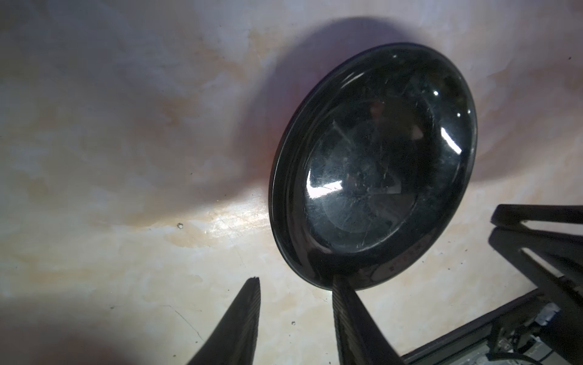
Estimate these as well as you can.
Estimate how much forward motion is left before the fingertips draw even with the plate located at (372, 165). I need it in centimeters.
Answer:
5.8 centimeters
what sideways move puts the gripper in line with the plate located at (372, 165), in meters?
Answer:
right 0.052 meters
